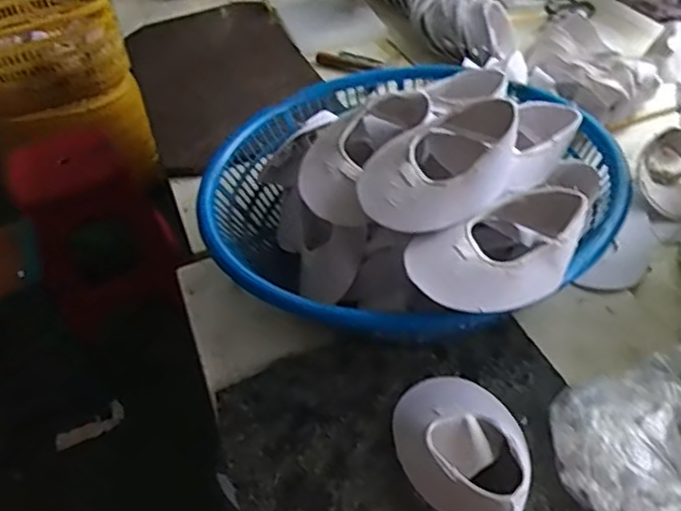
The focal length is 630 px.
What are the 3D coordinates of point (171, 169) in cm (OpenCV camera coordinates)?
(-28.6, -14.6, 106.3)

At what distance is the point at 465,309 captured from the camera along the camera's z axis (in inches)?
23.82

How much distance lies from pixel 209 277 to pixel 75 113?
135.0cm

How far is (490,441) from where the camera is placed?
2.088 ft

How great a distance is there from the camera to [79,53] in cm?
187.2

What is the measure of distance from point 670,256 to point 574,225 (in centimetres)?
33.7

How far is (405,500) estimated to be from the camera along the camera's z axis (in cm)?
63.0

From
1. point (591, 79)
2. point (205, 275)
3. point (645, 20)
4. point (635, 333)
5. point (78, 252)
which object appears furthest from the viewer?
point (78, 252)

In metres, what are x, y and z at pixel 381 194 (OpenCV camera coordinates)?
(0.043, -0.065, 0.669)

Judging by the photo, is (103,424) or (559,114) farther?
(103,424)

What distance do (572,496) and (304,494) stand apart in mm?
263

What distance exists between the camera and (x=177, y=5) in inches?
59.92

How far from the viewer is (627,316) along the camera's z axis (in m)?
0.785

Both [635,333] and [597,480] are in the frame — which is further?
[635,333]

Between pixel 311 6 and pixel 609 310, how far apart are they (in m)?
0.976

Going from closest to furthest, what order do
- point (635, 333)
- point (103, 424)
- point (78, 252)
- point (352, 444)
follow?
point (352, 444), point (635, 333), point (103, 424), point (78, 252)

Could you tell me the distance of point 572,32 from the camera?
1.223 m

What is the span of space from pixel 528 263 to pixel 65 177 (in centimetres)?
134.6

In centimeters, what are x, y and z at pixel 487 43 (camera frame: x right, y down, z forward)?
(27.1, -39.2, 116.4)

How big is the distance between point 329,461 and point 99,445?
143.9 cm

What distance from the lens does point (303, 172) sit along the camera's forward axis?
0.744 metres

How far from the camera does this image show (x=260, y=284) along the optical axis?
2.297 feet

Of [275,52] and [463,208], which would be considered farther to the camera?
[275,52]
